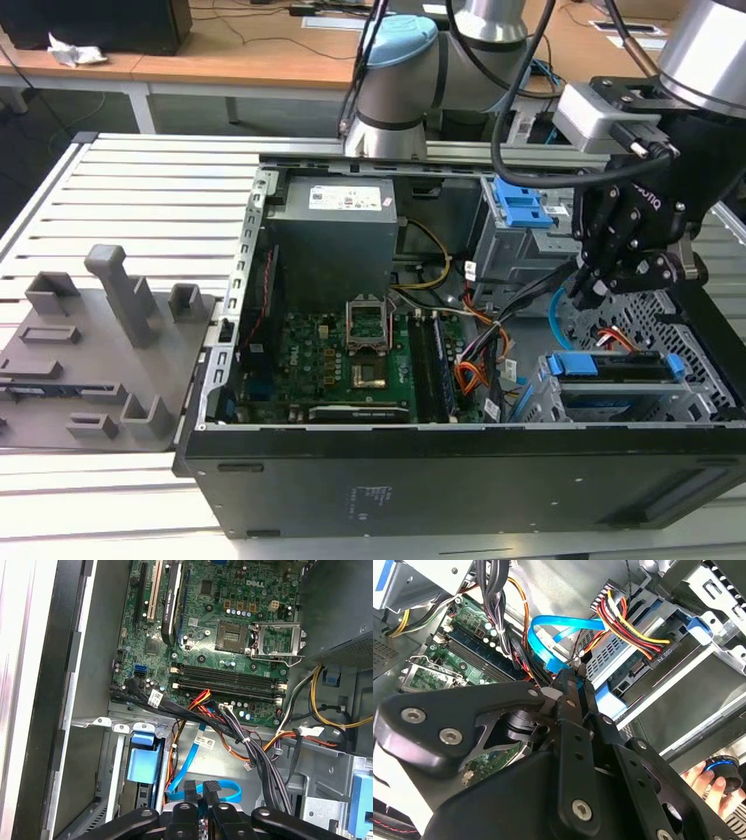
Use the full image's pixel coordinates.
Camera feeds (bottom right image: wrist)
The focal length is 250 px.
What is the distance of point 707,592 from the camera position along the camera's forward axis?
141mm

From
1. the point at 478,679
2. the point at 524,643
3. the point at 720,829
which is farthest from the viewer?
the point at 478,679

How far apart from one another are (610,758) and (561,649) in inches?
9.83

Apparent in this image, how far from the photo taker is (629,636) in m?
0.171

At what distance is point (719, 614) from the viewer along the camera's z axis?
0.157 metres

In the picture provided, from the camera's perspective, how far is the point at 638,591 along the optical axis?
0.245 metres

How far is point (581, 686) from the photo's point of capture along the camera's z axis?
0.501 feet

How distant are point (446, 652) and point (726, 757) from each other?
18.31 inches

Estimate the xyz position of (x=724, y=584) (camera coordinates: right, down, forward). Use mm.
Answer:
(91, -64, 138)

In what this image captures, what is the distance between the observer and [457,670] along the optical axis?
13.27 inches

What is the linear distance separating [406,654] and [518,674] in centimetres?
13.9

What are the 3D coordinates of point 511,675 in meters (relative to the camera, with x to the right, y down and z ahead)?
(-0.059, -0.030, 0.307)

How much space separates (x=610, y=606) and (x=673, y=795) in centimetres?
12.6

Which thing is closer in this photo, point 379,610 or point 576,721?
point 576,721

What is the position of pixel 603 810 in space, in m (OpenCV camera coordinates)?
(0.013, 0.033, 0.074)

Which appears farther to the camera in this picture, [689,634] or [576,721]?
[689,634]

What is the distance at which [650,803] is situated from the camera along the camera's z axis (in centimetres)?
7.6

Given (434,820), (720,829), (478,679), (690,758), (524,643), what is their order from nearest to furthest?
(434,820)
(720,829)
(690,758)
(524,643)
(478,679)

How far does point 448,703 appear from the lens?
0.261ft

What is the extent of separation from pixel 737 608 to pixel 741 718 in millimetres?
80

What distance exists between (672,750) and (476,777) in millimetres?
334

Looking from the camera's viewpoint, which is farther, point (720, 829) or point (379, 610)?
point (379, 610)

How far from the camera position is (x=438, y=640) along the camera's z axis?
0.969ft
